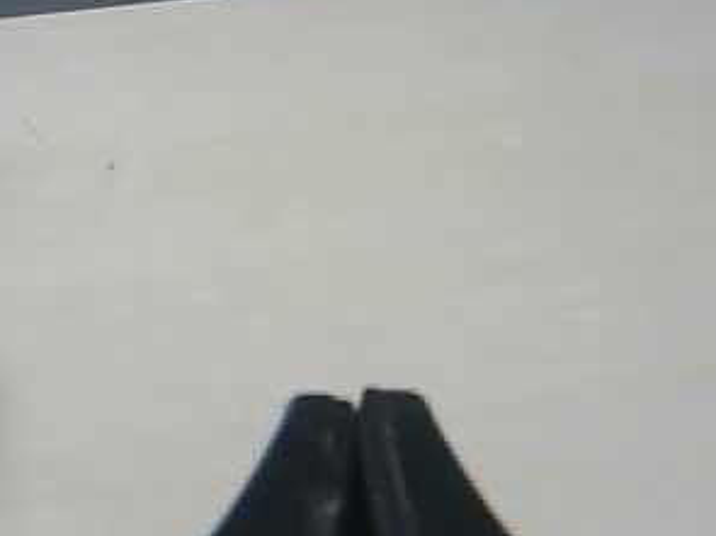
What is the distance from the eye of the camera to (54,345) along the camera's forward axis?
43.8 centimetres

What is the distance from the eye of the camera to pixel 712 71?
560mm

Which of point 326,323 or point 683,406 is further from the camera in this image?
point 326,323

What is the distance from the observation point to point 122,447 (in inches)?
15.59

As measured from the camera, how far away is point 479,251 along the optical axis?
463 mm

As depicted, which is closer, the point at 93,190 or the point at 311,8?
the point at 93,190

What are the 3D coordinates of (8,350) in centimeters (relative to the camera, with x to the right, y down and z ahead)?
(-12.6, 2.9, 43.9)

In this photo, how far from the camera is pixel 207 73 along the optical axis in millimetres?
596

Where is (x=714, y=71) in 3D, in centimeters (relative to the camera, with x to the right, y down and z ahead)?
(16.8, -9.3, 55.9)

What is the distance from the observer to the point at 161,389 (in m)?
0.416

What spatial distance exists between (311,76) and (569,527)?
297mm

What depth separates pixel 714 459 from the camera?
0.371 meters

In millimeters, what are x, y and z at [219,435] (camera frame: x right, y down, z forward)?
(-45, 54, 396)

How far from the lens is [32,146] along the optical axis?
55.3 centimetres

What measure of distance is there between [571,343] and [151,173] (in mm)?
209

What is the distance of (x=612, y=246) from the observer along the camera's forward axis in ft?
1.507

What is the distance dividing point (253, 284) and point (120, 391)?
68mm

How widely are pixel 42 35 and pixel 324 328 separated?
1.001 ft

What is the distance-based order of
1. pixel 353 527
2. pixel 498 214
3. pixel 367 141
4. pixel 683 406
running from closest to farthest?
pixel 353 527 < pixel 683 406 < pixel 498 214 < pixel 367 141

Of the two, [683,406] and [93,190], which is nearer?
[683,406]

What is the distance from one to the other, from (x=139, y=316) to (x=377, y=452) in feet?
1.165

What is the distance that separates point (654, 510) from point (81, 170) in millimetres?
295

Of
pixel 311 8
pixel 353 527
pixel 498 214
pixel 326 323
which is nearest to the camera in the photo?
pixel 353 527
